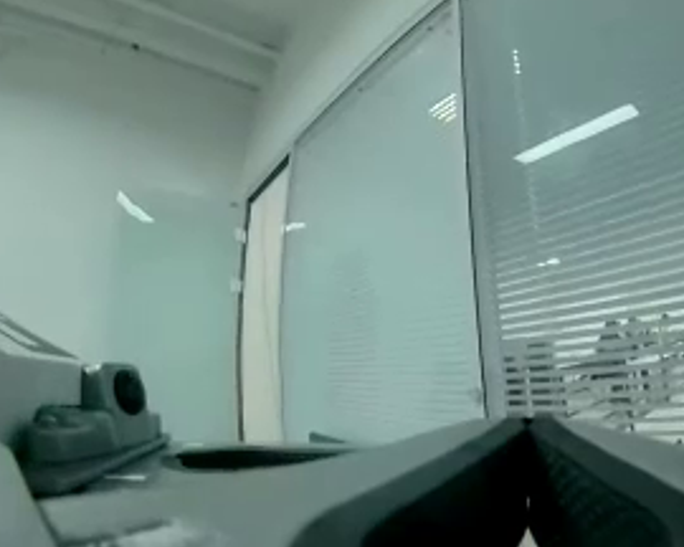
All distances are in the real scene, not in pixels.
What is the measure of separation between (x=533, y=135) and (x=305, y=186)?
3.889 feet

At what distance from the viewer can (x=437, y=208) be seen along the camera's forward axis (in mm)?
920

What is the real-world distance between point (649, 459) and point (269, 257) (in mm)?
2139

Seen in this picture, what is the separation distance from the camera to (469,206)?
31.71 inches

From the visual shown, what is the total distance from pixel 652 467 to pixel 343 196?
1.36m

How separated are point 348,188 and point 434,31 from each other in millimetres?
596

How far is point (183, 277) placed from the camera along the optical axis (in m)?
2.56

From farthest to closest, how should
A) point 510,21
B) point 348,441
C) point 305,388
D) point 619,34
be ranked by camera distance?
point 305,388 > point 348,441 > point 510,21 > point 619,34

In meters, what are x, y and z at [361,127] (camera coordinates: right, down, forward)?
(0.043, -0.508, 1.342)

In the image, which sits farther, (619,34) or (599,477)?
(619,34)

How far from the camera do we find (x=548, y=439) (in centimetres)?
8.4

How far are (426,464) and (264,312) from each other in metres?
2.10

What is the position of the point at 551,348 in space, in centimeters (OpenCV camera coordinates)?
(35.2, 14.4, 60.5)

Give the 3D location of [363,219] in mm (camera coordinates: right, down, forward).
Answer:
(63, -169, 1240)

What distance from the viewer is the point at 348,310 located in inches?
49.83

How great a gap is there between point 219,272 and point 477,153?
213.2 centimetres

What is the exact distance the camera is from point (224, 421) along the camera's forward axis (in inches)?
96.76

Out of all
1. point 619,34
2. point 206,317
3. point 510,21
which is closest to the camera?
point 619,34

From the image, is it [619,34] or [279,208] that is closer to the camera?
[619,34]

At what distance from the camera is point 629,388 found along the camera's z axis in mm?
465

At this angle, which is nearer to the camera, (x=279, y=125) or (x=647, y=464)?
(x=647, y=464)

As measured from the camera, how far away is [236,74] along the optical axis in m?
2.74

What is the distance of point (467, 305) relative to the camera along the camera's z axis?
2.620 feet
